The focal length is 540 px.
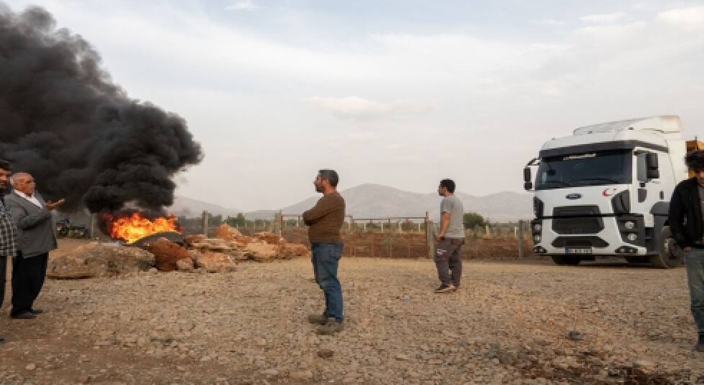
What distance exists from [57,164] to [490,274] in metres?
21.1

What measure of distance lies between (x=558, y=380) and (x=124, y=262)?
9026 millimetres

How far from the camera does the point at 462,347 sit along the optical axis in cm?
582

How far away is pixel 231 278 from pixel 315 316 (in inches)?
178

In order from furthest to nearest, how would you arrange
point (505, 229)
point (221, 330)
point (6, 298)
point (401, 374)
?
1. point (505, 229)
2. point (6, 298)
3. point (221, 330)
4. point (401, 374)

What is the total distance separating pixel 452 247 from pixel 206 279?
4907 millimetres

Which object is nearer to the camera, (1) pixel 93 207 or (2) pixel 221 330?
(2) pixel 221 330

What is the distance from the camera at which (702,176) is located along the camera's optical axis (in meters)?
5.43

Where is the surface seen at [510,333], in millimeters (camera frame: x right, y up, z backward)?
(1836, -1635, -6365)

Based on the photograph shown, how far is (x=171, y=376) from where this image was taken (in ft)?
16.1

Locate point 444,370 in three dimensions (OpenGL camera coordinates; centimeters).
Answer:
(86, -166, -510)

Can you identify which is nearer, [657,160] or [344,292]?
[344,292]

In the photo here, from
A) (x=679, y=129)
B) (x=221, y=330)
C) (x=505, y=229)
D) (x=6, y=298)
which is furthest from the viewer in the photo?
(x=505, y=229)

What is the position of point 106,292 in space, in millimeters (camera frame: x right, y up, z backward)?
(-4038, -1650, -8734)

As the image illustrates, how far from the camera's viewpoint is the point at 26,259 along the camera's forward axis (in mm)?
6370

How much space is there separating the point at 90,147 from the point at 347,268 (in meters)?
16.8

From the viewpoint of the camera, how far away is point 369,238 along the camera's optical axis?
1066 inches

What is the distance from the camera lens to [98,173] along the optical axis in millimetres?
22554

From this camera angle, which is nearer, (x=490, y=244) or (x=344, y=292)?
(x=344, y=292)

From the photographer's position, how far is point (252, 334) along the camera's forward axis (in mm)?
6306

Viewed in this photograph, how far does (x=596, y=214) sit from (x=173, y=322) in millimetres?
10250

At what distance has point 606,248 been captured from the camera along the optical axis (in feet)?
42.6

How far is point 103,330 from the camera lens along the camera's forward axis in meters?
6.34
